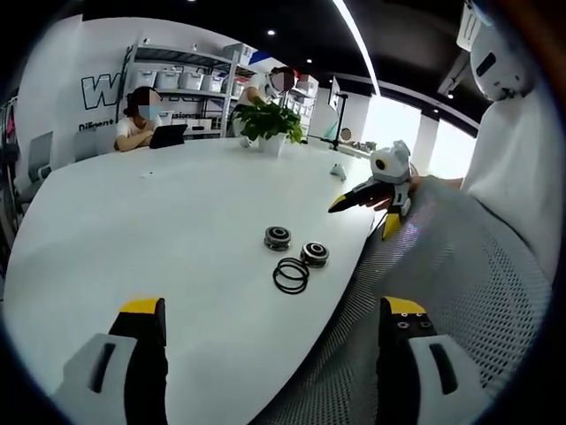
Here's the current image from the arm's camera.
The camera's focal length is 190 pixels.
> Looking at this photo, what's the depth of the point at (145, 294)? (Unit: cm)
16.1
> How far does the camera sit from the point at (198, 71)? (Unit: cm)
213.7
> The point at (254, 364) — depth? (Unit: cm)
12.9
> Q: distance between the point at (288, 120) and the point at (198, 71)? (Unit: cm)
260.3
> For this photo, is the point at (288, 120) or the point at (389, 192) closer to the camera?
point at (389, 192)
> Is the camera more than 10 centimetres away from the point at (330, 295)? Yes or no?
Yes
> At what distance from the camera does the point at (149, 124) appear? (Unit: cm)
89.5
